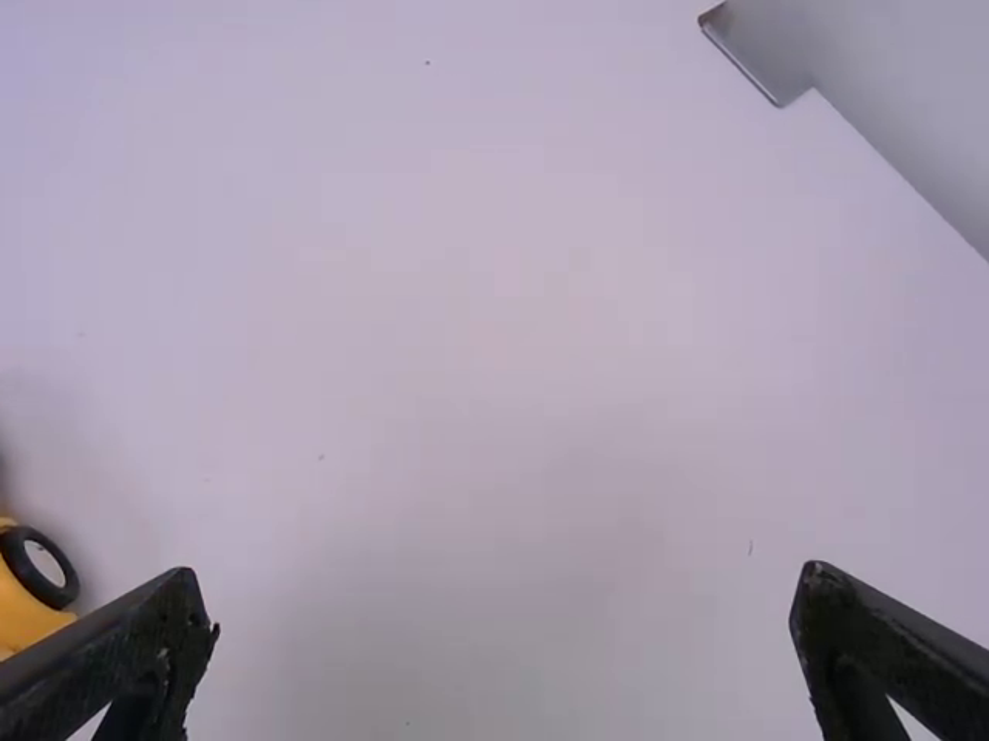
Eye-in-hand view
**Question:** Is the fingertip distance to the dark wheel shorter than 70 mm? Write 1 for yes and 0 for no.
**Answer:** 0

